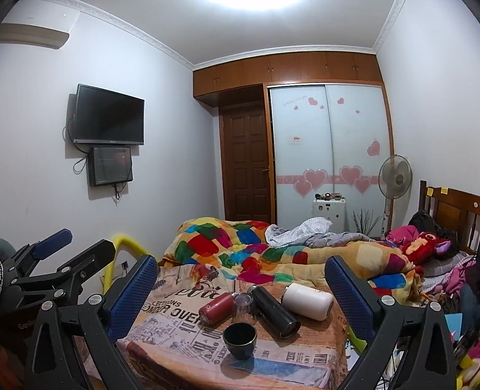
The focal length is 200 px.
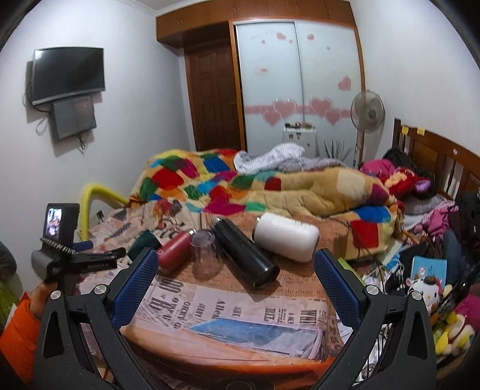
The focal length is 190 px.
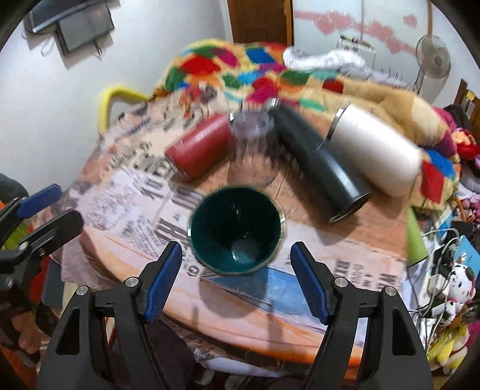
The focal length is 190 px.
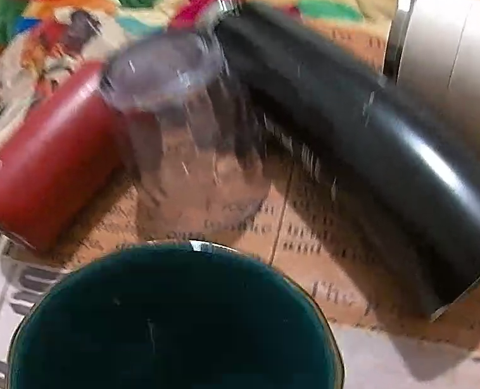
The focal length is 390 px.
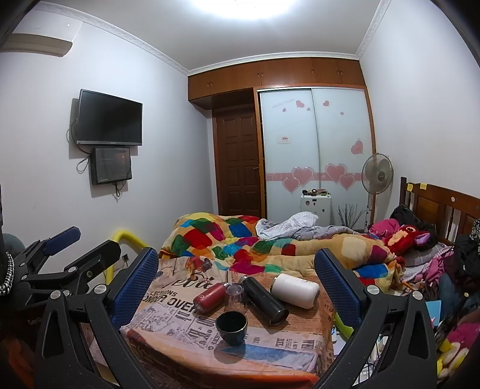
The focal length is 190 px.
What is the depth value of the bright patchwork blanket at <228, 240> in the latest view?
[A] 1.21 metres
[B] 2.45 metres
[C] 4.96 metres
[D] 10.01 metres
A
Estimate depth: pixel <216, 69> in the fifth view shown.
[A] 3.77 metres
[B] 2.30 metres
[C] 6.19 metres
B
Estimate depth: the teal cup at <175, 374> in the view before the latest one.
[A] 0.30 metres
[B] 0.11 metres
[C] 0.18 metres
B
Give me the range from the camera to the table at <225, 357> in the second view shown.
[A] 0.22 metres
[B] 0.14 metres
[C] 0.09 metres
A
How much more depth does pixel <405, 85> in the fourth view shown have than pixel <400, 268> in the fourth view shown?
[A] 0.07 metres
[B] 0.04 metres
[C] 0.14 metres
B
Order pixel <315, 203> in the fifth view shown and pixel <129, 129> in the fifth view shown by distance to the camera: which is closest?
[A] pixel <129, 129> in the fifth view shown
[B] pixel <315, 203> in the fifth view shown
A
